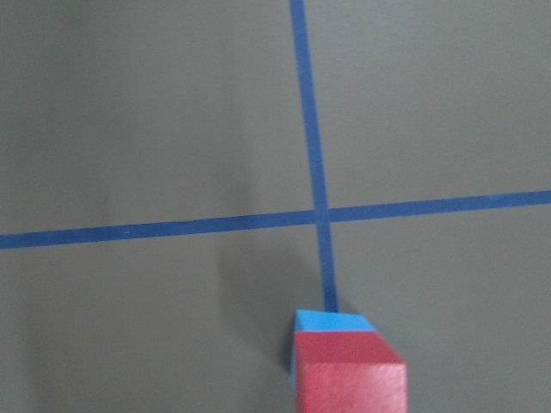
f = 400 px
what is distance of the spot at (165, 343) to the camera 28.4 cm
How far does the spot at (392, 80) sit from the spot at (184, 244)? 18.9 cm
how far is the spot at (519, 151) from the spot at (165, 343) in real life 29.1 cm
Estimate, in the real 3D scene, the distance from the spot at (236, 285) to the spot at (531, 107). 25.0 cm
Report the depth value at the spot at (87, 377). 28.2 cm
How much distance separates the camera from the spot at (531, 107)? 29.0 cm
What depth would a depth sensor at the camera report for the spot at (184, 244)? 28.3 cm
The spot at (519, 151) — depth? 29.1 cm
